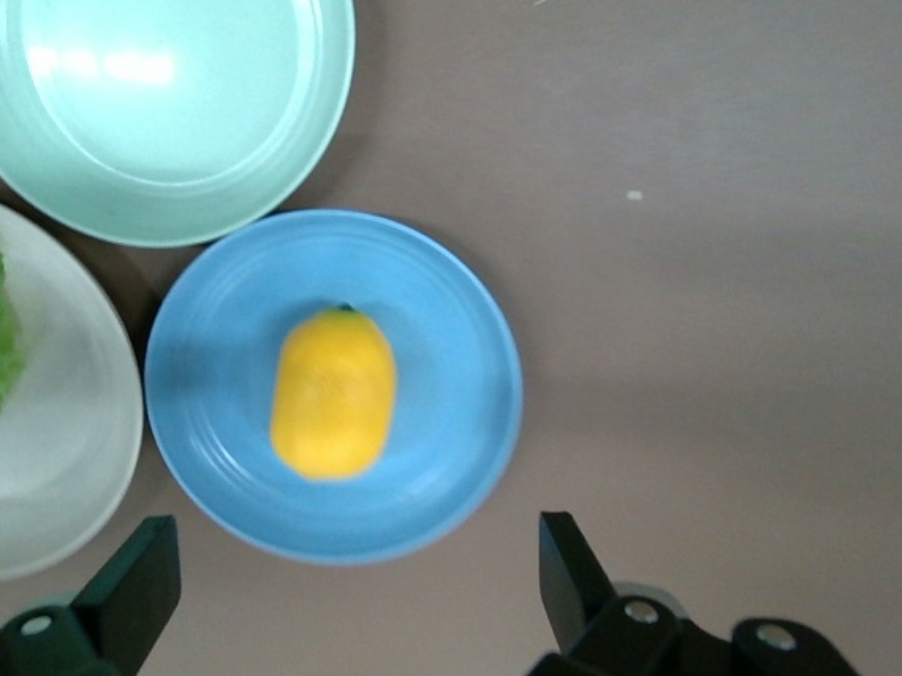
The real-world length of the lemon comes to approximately 82 mm.
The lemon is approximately 55 mm in width.
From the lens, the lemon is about 280 mm away.
